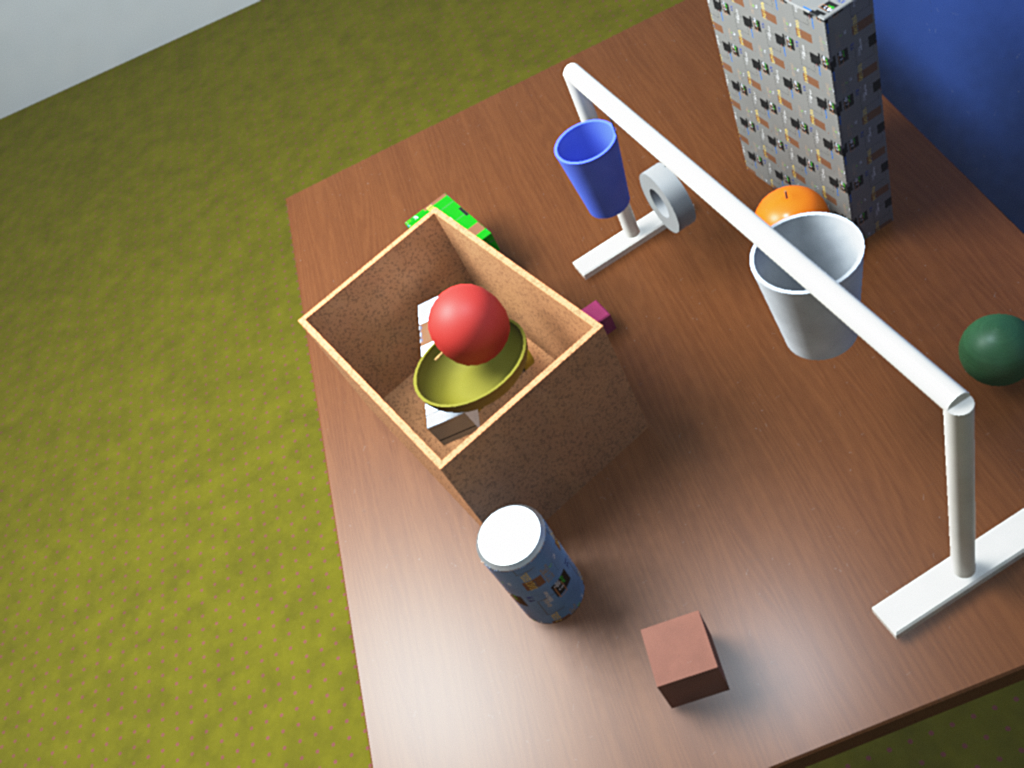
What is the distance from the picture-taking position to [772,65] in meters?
0.984

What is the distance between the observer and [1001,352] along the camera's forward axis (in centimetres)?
86.0

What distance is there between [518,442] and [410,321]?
0.300 m

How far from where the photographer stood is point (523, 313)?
1.086 m

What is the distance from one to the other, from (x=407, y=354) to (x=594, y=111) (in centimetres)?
36.0

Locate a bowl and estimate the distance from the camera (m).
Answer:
(470, 381), 1.004 m

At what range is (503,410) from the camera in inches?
34.64

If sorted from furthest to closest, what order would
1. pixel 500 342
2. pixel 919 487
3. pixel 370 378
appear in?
pixel 370 378, pixel 500 342, pixel 919 487

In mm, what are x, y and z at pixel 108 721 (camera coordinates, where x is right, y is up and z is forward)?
(-764, -639, 1834)

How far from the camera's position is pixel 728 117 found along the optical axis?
1269 millimetres

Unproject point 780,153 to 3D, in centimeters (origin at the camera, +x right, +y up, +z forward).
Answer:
(30.2, 25.9, 108.9)

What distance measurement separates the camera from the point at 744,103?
1094 mm

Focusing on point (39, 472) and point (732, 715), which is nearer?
point (732, 715)

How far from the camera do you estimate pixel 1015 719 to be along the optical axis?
1.292 meters

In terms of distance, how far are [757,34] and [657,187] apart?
21.4 centimetres

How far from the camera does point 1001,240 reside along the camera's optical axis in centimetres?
100.1

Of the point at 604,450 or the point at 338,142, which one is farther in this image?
the point at 338,142

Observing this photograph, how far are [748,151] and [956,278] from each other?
0.296 m
